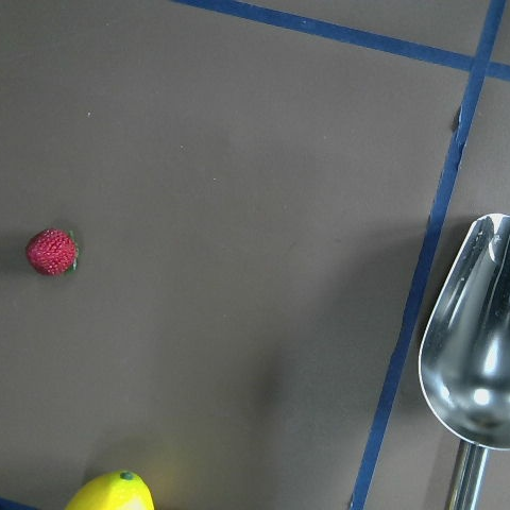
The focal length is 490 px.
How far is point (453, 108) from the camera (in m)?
0.332
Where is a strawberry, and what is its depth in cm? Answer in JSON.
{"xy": [51, 250], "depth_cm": 33.0}
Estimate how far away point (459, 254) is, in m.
0.314
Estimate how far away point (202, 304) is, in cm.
35.2
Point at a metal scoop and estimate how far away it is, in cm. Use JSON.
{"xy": [500, 344], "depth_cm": 30.8}
